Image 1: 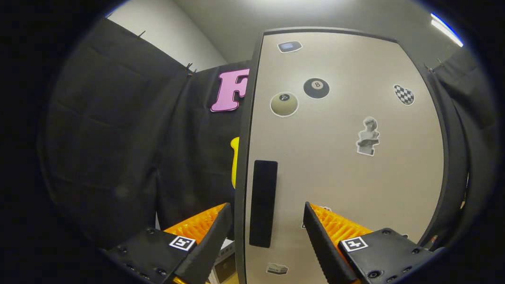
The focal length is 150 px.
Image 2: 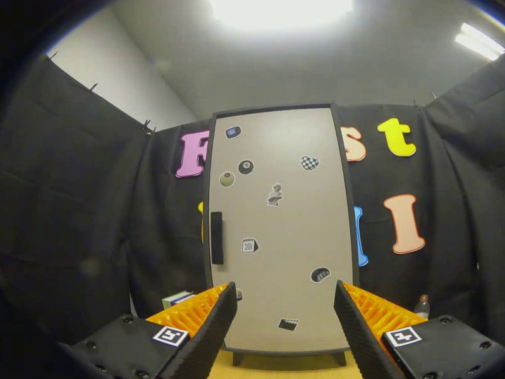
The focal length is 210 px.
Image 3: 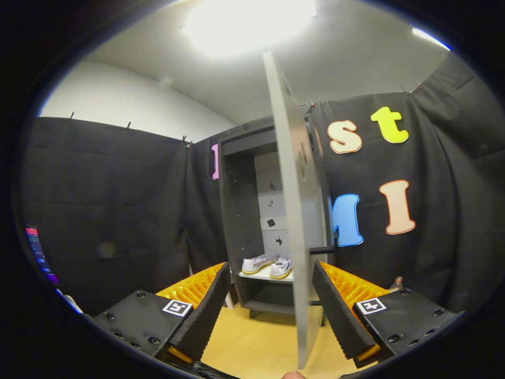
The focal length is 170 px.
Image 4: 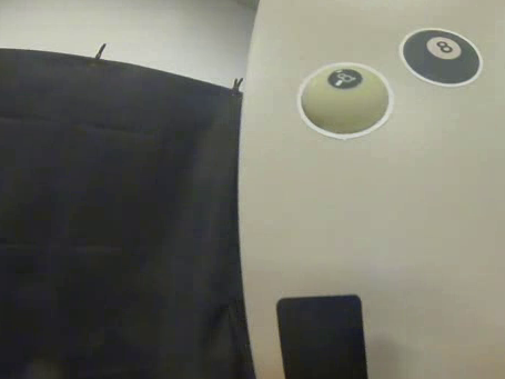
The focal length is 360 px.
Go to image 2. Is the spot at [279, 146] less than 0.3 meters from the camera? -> no
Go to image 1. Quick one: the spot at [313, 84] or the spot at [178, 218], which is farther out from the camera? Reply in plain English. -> Given the spot at [178, 218] and the spot at [313, 84], the farther one from the lens is the spot at [178, 218].
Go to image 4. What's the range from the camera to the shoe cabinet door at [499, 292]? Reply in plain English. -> Relative to the camera, the shoe cabinet door at [499, 292] sits at a depth of 0.128 meters.
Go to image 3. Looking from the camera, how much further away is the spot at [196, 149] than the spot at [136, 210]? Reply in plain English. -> Along the optical axis, the spot at [196, 149] lies beyond the spot at [136, 210] by 0.352 meters.
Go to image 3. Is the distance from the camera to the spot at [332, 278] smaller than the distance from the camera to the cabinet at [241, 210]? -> yes
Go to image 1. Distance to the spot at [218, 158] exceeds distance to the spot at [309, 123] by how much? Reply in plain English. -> The spot at [218, 158] is more remote from the camera than the spot at [309, 123] by 0.543 meters.
